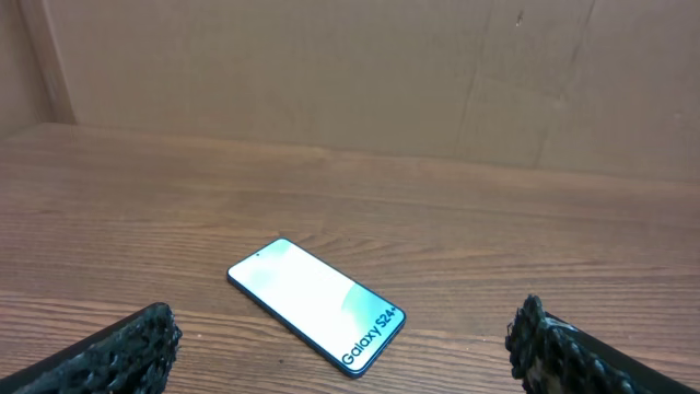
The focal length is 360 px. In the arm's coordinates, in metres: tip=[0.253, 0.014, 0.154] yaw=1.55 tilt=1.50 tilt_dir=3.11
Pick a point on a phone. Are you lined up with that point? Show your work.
Phone: at (317, 304)
Going straight down, the gripper lands: below the picture
Offset right in the picture: about -0.012 m
Offset up in the picture: about 0.151 m
Picture right, in the arm's axes = (cos(yaw), sin(yaw)) = (cos(1.55), sin(1.55)) = (0.021, 1.000)
Picture up, in the arm's axes = (-sin(yaw), cos(yaw)) = (-1.000, 0.021)
Move = offset right * picture right + offset up * picture up = -0.012 * (0.021, 1.000) + 0.151 * (-1.000, 0.021) = (-0.151, -0.009) m
New position = tip + move = (0.253, 0.014) + (-0.151, -0.009) = (0.102, 0.005) m
Length of the move = sqrt((-0.151)^2 + (-0.009)^2) = 0.151 m
Lined up (within 0.02 m)? 0.151 >= 0.02, so no
